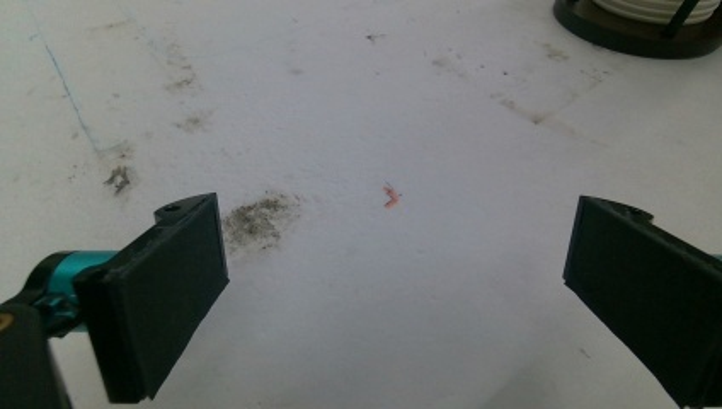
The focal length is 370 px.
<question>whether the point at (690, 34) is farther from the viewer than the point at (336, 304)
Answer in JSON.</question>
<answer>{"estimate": true}</answer>
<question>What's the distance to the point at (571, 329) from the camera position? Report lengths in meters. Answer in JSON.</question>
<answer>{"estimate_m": 0.118}</answer>
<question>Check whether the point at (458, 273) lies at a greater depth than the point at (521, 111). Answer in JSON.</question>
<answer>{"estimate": false}</answer>
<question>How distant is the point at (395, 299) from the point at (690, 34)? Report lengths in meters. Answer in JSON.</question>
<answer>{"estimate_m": 0.253}</answer>
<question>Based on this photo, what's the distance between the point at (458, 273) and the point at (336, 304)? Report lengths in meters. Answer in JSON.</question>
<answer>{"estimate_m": 0.044}</answer>
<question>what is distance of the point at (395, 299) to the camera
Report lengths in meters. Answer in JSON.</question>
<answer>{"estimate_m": 0.124}</answer>
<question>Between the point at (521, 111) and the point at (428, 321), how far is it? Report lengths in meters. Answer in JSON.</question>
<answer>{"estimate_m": 0.128}</answer>
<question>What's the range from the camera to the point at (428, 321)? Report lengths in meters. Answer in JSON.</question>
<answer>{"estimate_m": 0.119}</answer>
